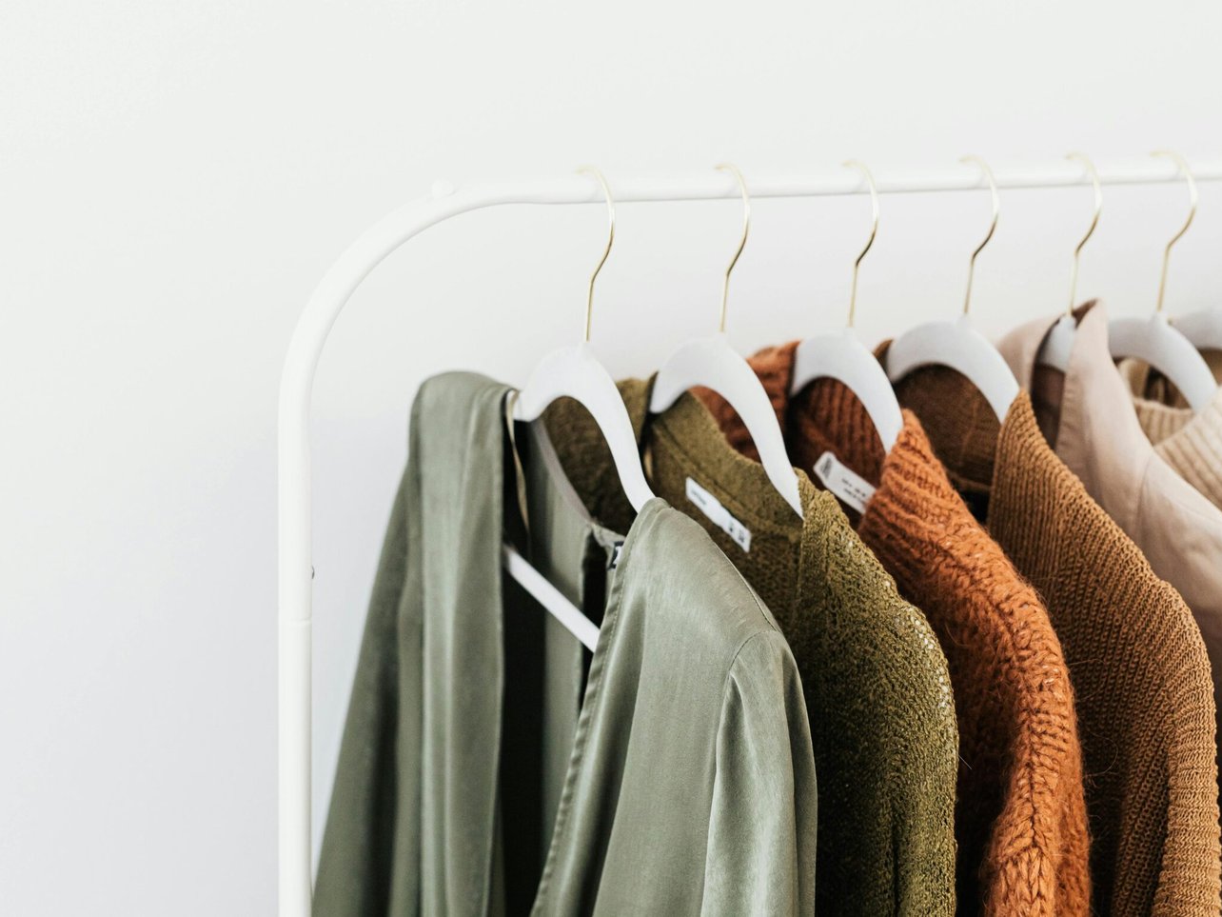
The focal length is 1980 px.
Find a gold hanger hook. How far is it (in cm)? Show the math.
Position in the image: (608, 239)
Endpoints: (590, 340), (601, 170)
Span in pixels = sqrt((601 - 590)^2 + (340 - 170)^2) = 170 px
Actual span ≈ 9.5 cm
Depth = focal length * actual span / span in pixels = 1980 * 9.5 / 170 = 110.6 cm
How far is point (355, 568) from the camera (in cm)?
140.1
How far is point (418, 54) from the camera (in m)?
1.321
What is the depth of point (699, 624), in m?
0.992
